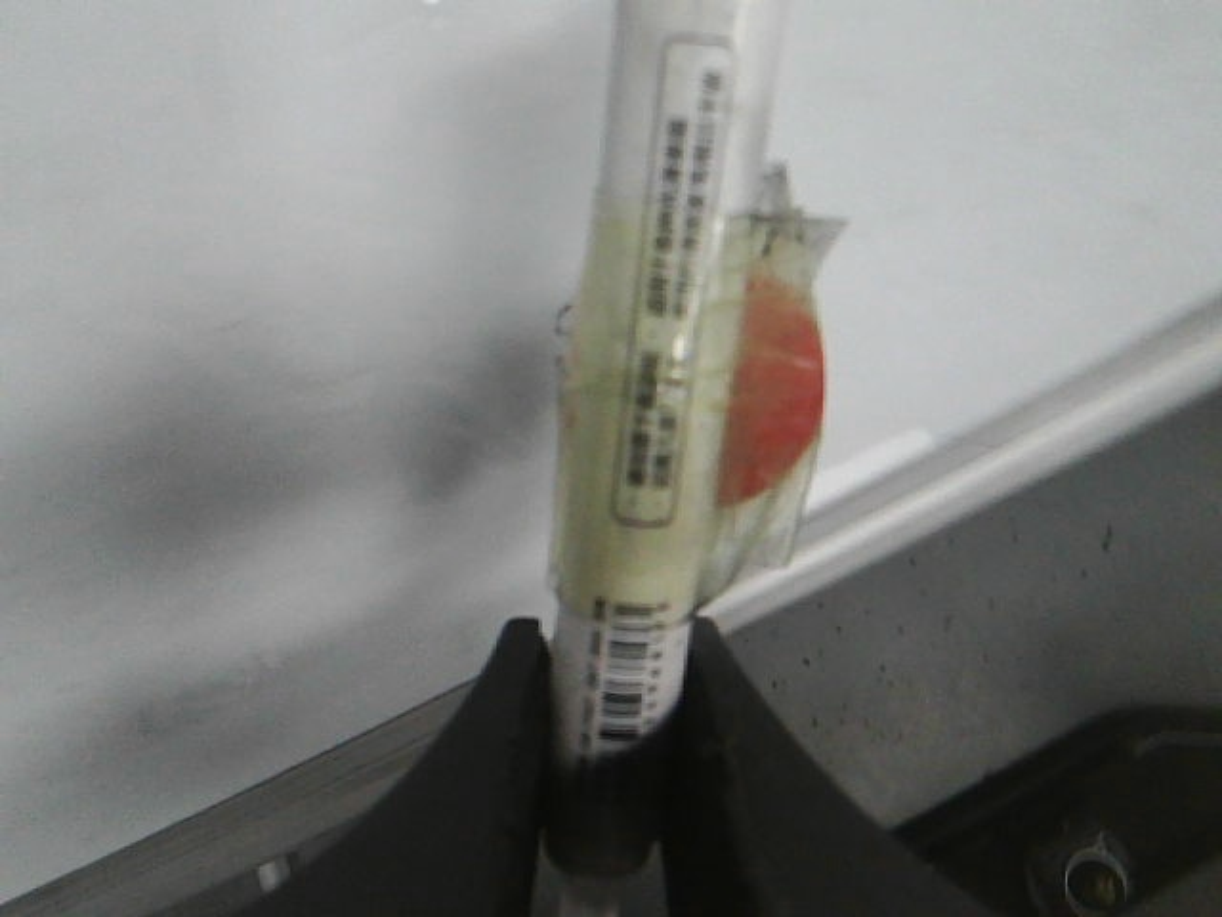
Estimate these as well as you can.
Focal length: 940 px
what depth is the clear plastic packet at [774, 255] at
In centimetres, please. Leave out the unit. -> 9.0
